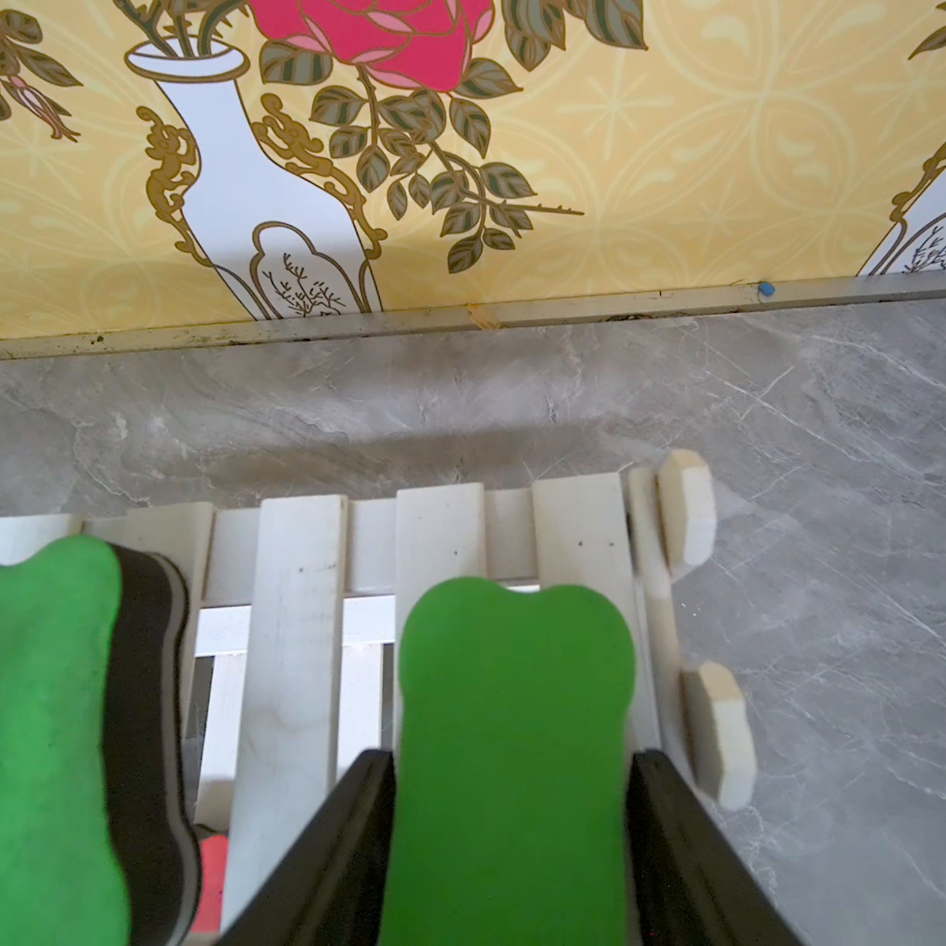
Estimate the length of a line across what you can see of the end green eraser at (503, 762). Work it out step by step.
True size: about 3.7 cm
Edge pixels: (397, 760), (627, 766)
Apparent size = sqrt((627 - 397)^2 + (766 - 760)^2) = 230 px
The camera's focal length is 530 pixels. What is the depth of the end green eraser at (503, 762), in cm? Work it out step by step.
Depth = focal length * true size / apparent size = 530 * 3.7 / 230 = 8.5 cm
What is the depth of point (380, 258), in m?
0.442
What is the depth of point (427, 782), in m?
0.084
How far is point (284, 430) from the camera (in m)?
0.445
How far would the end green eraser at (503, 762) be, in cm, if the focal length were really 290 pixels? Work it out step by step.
Depth = focal length * true size / apparent size = 290 * 3.7 / 230 = 4.7 cm
